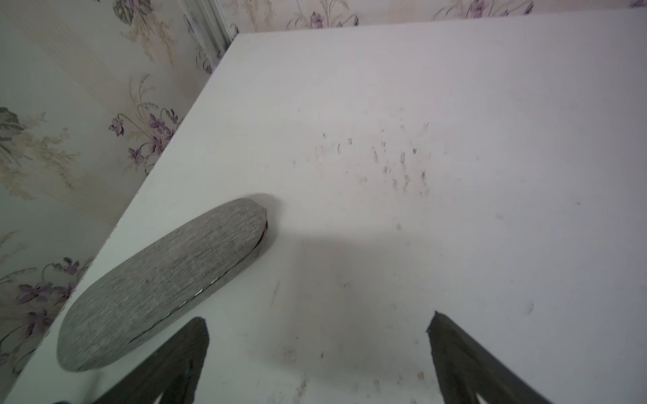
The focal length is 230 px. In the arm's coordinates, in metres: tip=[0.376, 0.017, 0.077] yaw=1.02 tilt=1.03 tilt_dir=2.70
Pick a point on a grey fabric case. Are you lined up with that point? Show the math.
Grey fabric case: at (164, 287)
Where the gripper would land, going straight down: (339, 334)
Offset right in the image ~ -0.123 m
Offset up in the image ~ 0.029 m
Image right, in the arm's axes = (cos(yaw), sin(yaw)) = (cos(1.02), sin(1.02)) = (0.523, 0.852)
Image up, in the arm's axes = (-sin(yaw), cos(yaw)) = (-0.852, 0.523)
Move = offset right * image right + offset up * image up = -0.123 * (0.523, 0.852) + 0.029 * (-0.852, 0.523) = (-0.089, -0.090) m
Target = tip + move = (0.376, 0.017) + (-0.089, -0.090) = (0.287, -0.073) m
Distance to move = sqrt((-0.089)**2 + (-0.090)**2) = 0.127 m
Lined up (within 0.02 m)? 0.127 >= 0.02, so no
